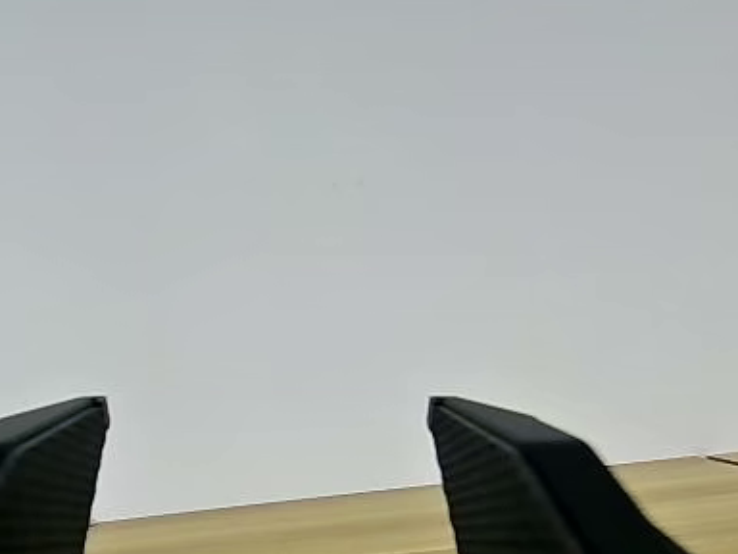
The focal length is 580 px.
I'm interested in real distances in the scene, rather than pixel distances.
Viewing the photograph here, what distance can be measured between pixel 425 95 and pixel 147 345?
16.08 inches

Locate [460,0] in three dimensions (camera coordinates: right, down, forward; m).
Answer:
(0.087, -0.277, 0.664)

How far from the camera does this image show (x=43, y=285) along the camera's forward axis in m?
0.613

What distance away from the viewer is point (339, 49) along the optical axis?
65.0 cm

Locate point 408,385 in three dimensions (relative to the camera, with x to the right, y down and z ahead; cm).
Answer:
(4.5, 12.5, 67.4)

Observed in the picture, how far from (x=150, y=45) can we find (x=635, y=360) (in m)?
0.631

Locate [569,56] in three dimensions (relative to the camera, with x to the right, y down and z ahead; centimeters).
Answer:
(20.3, -22.4, 68.9)

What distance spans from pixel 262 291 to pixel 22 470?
59.0 centimetres

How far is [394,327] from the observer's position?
0.671 m

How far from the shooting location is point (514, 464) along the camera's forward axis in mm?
72

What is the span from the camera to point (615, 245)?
70.6 centimetres

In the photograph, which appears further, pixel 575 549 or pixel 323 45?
pixel 323 45

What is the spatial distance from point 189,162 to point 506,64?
350 millimetres

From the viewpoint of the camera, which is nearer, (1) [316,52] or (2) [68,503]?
(2) [68,503]

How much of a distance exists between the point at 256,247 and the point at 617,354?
42.4 cm

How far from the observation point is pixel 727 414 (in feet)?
2.376

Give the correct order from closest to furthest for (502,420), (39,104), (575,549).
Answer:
1. (575,549)
2. (502,420)
3. (39,104)

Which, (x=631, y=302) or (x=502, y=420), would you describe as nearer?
(x=502, y=420)

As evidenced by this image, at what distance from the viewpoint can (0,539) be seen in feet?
0.189

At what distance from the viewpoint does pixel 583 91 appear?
0.693 m

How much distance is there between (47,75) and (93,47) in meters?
0.059

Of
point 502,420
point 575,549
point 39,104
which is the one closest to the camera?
point 575,549

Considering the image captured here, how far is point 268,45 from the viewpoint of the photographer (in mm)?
638
